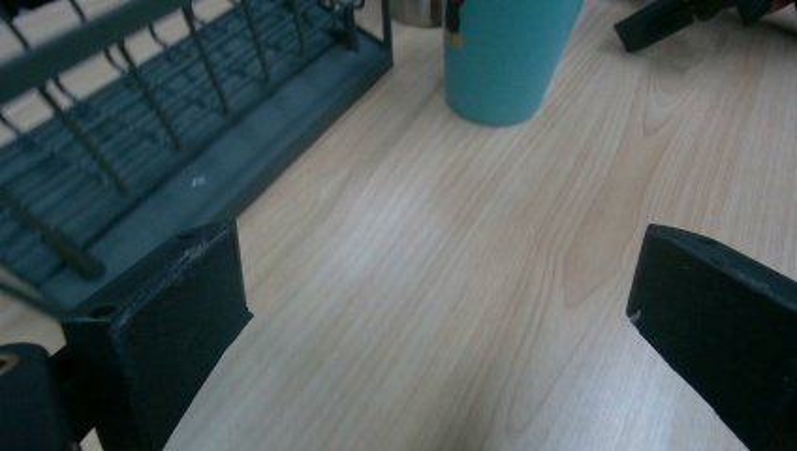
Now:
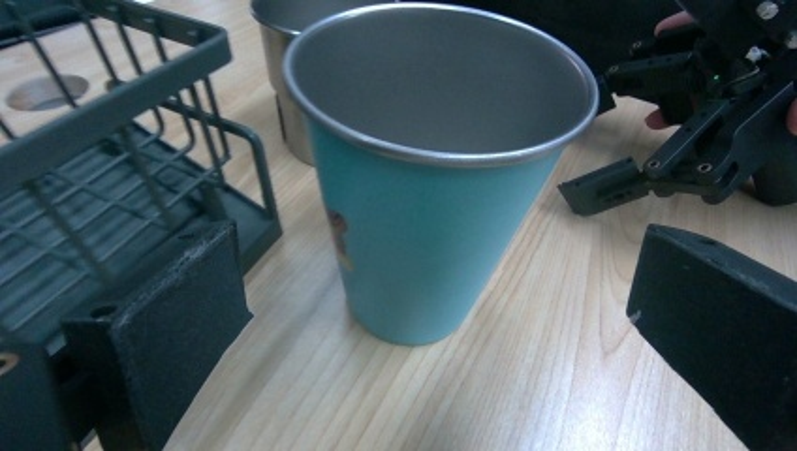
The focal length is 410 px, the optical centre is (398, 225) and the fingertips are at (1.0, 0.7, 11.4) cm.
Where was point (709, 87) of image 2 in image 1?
out of view
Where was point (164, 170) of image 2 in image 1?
[310, 8]
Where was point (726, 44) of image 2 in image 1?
out of view
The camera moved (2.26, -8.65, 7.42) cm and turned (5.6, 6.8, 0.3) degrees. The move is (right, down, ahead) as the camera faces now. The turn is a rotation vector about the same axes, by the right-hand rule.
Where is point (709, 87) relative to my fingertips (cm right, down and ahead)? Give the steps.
Match in image 1: out of view, so can't triangulate
Depth ≈ 20.2 cm
Right of the camera ≈ 15.5 cm
Down from the camera ≈ -6.9 cm
Offset = (right, down, depth) − fingertips = (15.5, -6.9, 20.2) − (1.0, 0.7, 11.4) = (14.5, -7.6, 8.8) cm
Between the fingers? no
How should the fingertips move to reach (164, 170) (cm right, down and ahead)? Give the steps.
Match in image 1: (310, 8)
Lens distortion: small
Corrected for the turn = (310, 8) rotated by (-5.6, -6.8, -0.3) degrees = (262, 51)
Disparity in y = 51 − 170 = -119 px
Pixels from centre = 51 − 225 = -174 px
Depth = (focal length × move down − pixels from centre × move ahead) / disparity = (410 × (-8.65) − (-174) × 7.42) / (-119) = (-3546.5 − (-1291.08)) / (-119) = -2255.42 / (-119) = 19.0 cm
Right of the camera ≈ -11.0 cm
Down from the camera ≈ -2.6 cm
Offset = (right, down, depth) − fingertips = (-11.0, -2.6, 19.0) − (1.0, 0.7, 11.4) = (-12.0, -3.3, 7.6) cm
Between the fingers? no
